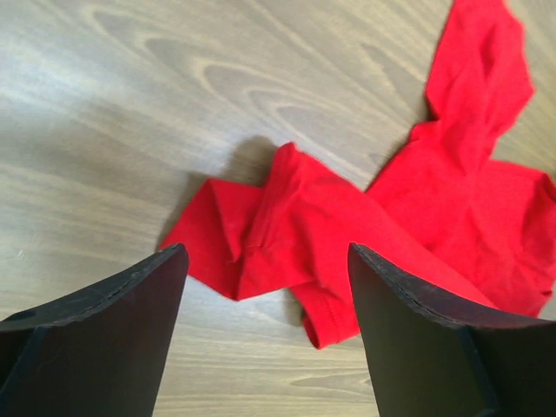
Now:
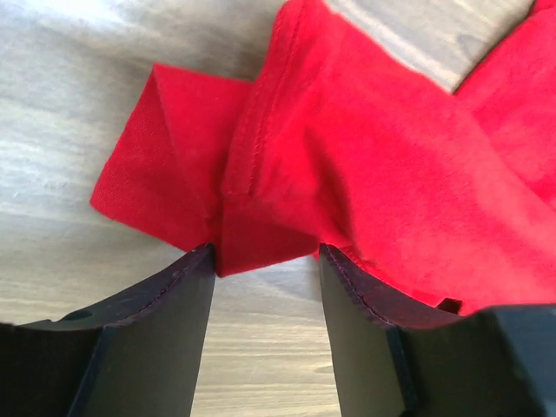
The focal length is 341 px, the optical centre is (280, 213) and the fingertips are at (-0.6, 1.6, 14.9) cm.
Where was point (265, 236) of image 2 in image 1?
[263, 273]
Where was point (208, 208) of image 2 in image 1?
[235, 256]
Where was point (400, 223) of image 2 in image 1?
[343, 265]
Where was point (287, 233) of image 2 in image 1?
[277, 271]
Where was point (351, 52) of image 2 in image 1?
[313, 174]
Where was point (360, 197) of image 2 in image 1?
[320, 249]
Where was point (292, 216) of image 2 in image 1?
[281, 260]
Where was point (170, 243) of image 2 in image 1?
[202, 279]
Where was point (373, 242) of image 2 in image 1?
[327, 275]
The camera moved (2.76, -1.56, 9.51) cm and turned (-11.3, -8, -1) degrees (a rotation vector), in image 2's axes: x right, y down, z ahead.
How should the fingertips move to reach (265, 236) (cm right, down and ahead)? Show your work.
In image 1: (263, 273)
Lens distortion: small
With the camera's turn undone = (263, 273) rotated by (11.3, 8, 1) degrees = (310, 205)
Shift in x = 310 - 265 = 45 px
Pixels from centre = 310 - 280 = 30 px
Depth = (focal length × move right - pixels from centre × move ahead) / shift = (341 × 2.76 - 30 × 9.51) / 45 = (941.16 - 285.3) / 45 = 655.86 / 45 = 14.6 cm
Right of the camera = (x - centre x) × depth / focal length = (265 - 280) × 14.6 / 341 = -0.6 cm
Down from the camera = (y - centre y) × depth / focal length = (236 - 213) × 14.6 / 341 = 1.0 cm
From the fingertips = (right, down, depth) - fingertips = (-0.6, 1.0, 14.6) - (-0.6, 1.6, 14.9) = (0.0, -0.6, -0.3) cm
Between the fingers? yes
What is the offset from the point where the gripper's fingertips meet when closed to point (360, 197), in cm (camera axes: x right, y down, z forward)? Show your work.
In image 1: (320, 249)
Lens distortion: small, but there's too little parallax to triangulate reliably
Depth by eye ≈ 14.6 cm
Right of the camera = (x - centre x) × depth / focal length = (360 - 280) × 14.6 / 341 = 3.4 cm
Down from the camera = (y - centre y) × depth / focal length = (197 - 213) × 14.6 / 341 = -0.7 cm
From the fingertips = (right, down, depth) - fingertips = (3.4, -0.7, 14.6) - (-0.6, 1.6, 14.9) = (4.0, -2.3, -0.3) cm
Between the fingers? no
